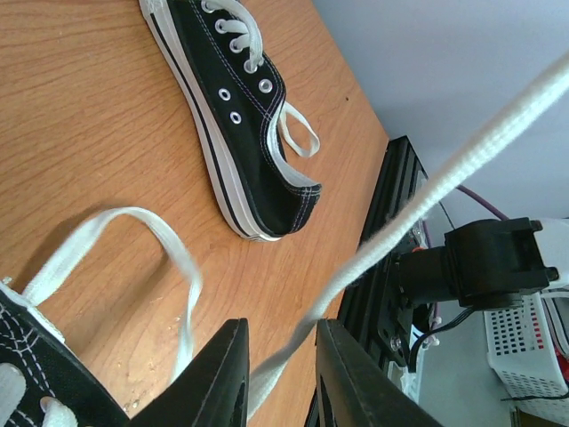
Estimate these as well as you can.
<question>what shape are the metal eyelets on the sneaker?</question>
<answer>they're small and round, like little rings.</answer>
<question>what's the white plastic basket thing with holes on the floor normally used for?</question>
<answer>holding or carrying stuff</answer>
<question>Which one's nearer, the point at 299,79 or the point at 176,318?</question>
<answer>The point at 176,318</answer>
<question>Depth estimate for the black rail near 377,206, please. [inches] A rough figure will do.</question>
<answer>About 18 inches</answer>
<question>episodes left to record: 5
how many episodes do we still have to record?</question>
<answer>there are 5 episodes left to record.</answer>
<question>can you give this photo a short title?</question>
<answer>robot gripper at a lacing task</answer>
